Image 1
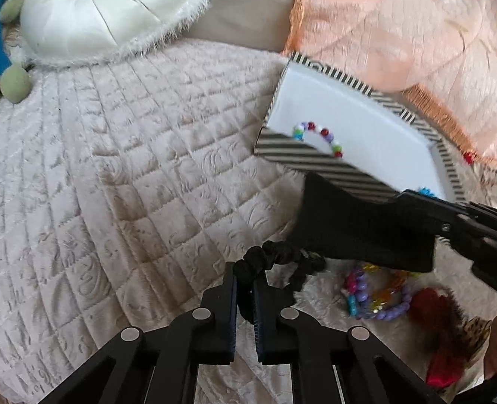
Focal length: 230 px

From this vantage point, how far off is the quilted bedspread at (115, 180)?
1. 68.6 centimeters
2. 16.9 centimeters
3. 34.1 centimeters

2

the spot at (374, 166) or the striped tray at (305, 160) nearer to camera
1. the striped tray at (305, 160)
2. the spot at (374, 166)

1

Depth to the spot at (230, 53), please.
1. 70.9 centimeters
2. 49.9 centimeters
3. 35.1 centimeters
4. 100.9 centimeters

3

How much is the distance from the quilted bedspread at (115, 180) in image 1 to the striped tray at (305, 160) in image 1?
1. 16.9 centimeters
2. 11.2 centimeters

1

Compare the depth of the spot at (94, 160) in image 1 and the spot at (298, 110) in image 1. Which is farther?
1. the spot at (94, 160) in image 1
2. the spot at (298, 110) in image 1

2

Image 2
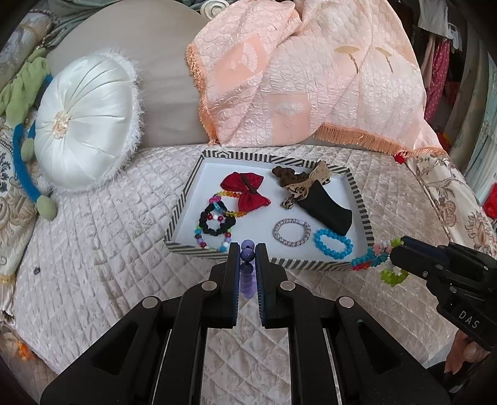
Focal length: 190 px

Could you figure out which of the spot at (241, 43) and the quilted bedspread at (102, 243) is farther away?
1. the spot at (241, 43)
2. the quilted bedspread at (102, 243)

1

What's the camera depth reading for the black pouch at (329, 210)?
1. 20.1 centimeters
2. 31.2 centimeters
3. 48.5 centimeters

2

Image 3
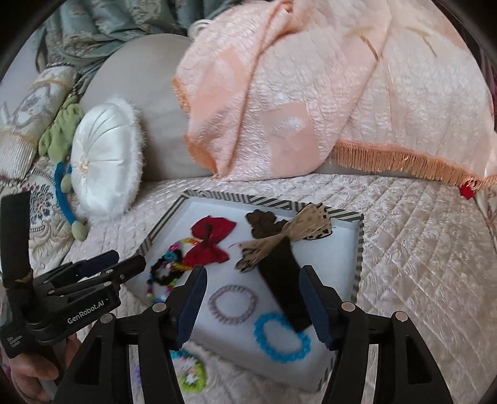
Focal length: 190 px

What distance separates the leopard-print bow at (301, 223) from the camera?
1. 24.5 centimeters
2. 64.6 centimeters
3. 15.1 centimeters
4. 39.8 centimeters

1

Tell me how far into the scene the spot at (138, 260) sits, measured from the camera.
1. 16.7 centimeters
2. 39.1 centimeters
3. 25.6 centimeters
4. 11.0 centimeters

1

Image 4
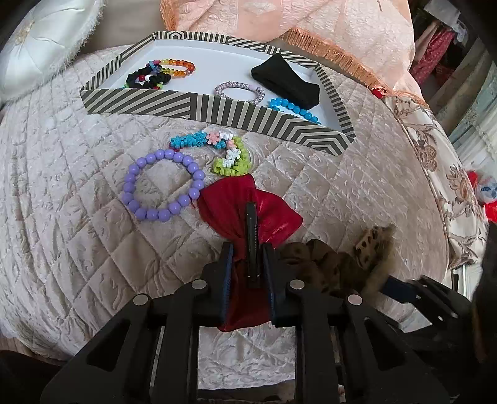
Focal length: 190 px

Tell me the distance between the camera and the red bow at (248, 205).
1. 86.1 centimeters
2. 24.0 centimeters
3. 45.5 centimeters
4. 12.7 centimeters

4

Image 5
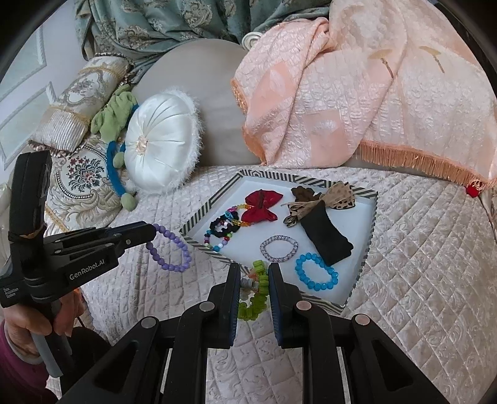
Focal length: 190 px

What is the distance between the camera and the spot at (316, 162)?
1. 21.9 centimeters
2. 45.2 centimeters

2

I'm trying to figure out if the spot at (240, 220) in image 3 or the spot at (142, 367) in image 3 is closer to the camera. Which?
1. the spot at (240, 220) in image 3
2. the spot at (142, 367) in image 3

2

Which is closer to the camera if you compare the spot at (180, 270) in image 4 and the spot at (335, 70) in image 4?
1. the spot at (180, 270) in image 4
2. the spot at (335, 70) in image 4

1

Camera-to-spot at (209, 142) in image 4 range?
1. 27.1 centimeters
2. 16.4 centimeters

2

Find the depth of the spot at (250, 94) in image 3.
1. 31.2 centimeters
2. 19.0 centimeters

1

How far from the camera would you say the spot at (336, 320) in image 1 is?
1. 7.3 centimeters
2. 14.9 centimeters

2

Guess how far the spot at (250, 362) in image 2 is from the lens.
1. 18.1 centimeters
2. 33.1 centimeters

1

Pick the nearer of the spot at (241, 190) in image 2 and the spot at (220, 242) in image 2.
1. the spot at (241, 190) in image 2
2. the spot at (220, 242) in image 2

2

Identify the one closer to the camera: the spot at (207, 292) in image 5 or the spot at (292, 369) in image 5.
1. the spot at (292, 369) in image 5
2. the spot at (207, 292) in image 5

1

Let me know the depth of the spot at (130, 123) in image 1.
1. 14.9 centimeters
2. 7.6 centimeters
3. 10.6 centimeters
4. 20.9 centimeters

4

